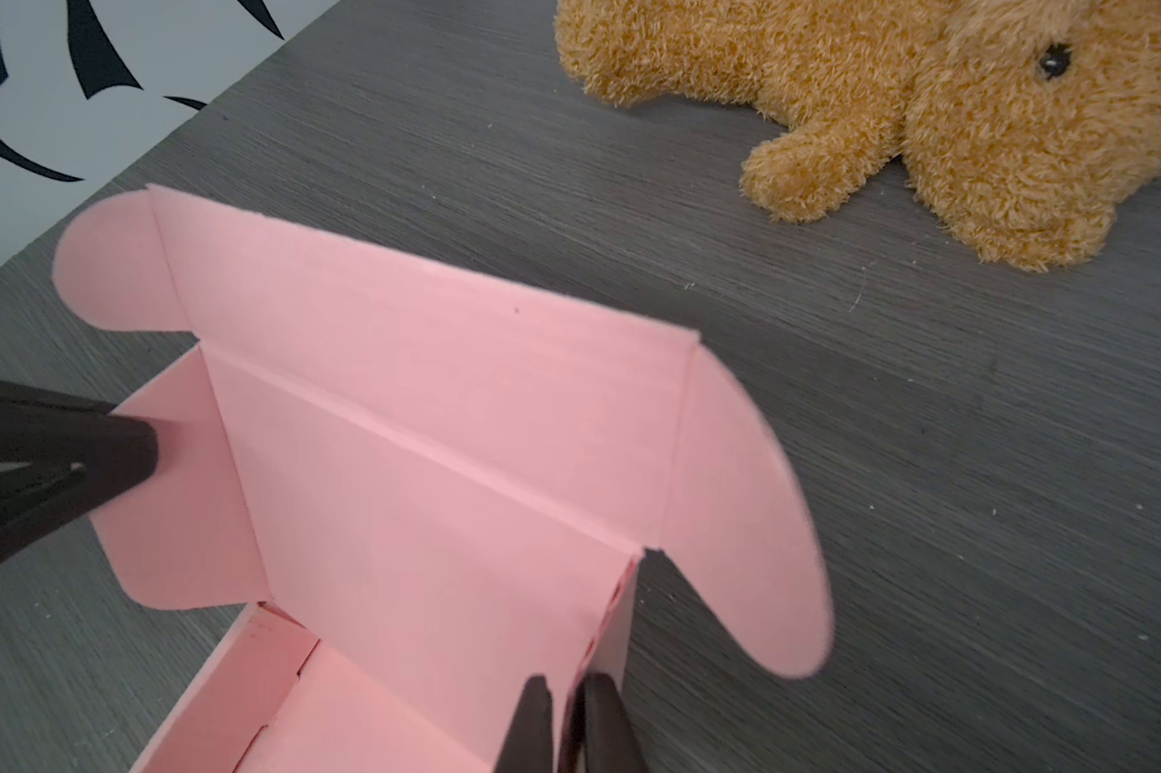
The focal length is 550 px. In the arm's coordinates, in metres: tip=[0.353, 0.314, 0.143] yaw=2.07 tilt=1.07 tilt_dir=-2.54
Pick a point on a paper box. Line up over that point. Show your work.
Paper box: at (439, 440)
Going straight down, the gripper lands at: (634, 744)
Offset right in the picture ≈ -0.026 m
Offset up in the picture ≈ 0.046 m
Picture right, in the arm's axes = (cos(yaw), sin(yaw)) = (cos(2.07), sin(2.07)) = (-0.479, 0.878)
Picture up, in the arm's axes = (-sin(yaw), cos(yaw)) = (-0.878, -0.479)
Move = offset right × picture right + offset up × picture up = -0.026 × (-0.479, 0.878) + 0.046 × (-0.878, -0.479) = (-0.028, -0.045) m
Target = tip + move = (0.353, 0.314) + (-0.028, -0.045) = (0.325, 0.269) m
Length of the move = √((-0.028)² + (-0.045)²) = 0.053 m
Lined up to begin with (within 0.02 m)? 0.053 ≥ 0.02, so no
